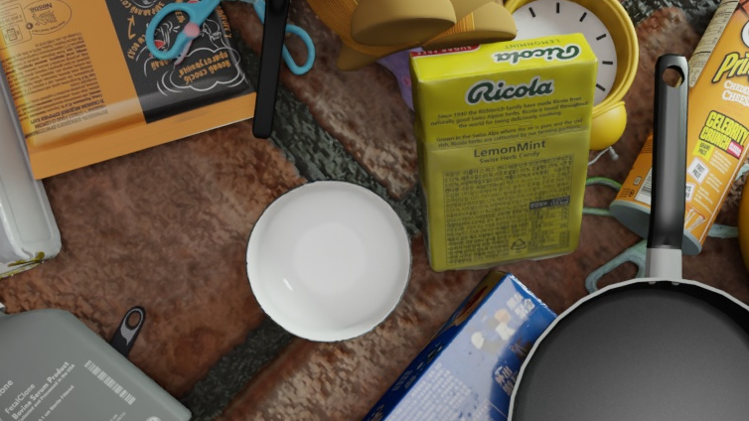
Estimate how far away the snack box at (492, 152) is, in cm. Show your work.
Endpoints: (504, 41), (502, 264)
Physical size ≈ 15.9 cm
Size in pixels = sqrt((504 - 502)^2 + (264 - 41)^2) = 223 px
Focal length ≈ 910 px
Distance from the camera = focal length * physical size / size in pixels = 910 * 15.9 / 223 = 64.9 cm
